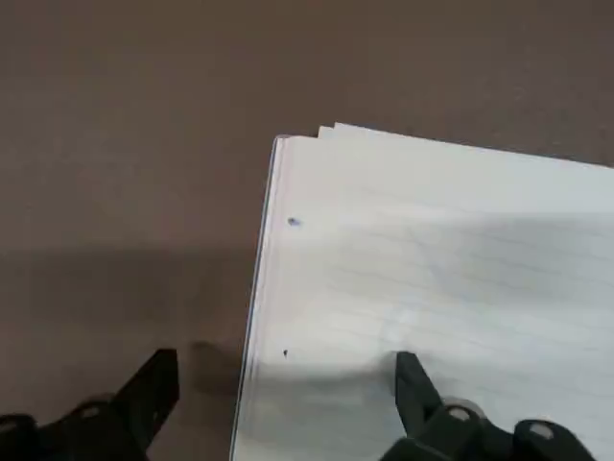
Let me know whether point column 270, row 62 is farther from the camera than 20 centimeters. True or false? False
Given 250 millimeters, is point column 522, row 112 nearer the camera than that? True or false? True
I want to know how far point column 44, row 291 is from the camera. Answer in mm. 162 millimeters
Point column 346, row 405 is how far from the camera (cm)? 14.8 centimeters
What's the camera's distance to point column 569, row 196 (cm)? 13.7 centimeters
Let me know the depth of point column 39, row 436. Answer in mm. 95 millimeters
